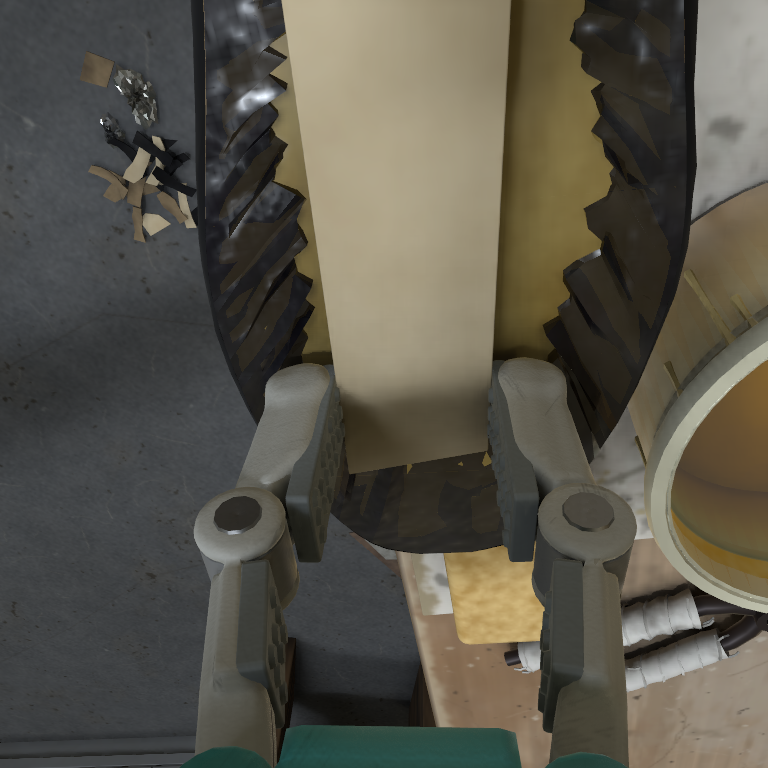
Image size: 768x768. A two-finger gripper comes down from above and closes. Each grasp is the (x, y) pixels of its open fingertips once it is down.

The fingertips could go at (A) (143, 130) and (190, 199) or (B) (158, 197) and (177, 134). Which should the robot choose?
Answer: B

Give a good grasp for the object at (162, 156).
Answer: [[154, 198], [166, 119]]

